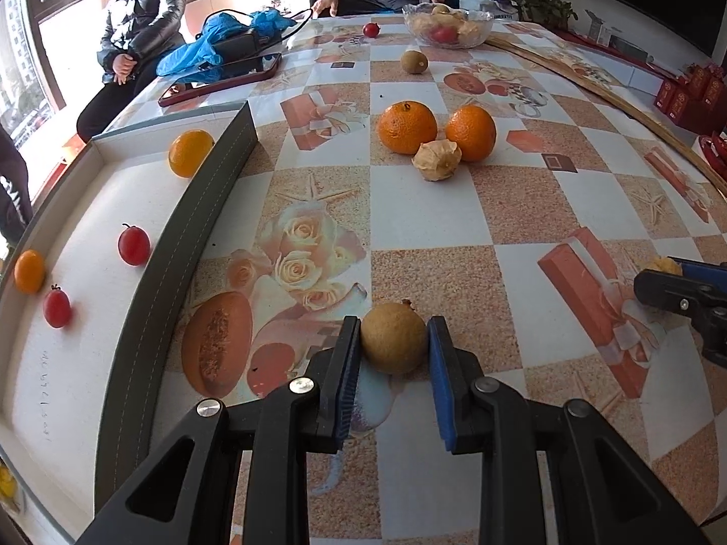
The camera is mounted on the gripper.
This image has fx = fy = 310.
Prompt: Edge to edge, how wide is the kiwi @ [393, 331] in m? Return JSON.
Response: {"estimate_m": 0.024}

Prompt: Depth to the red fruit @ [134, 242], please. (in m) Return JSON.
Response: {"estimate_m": 0.133}

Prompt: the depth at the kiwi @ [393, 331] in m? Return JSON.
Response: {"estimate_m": 0.105}

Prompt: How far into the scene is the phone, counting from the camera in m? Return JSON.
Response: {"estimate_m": 0.291}

